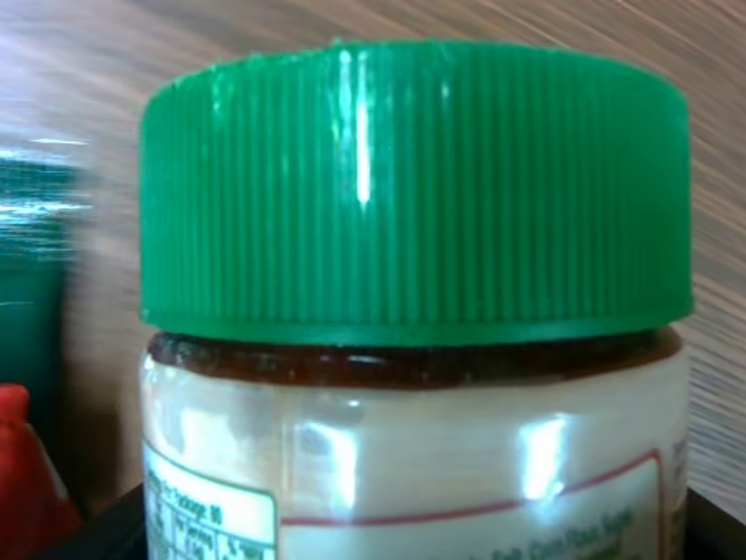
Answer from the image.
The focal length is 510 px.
The end effector reaches the jar near x=417, y=313 with its fingertips after moving 0.001 m right, 0.047 m up and 0.028 m back.
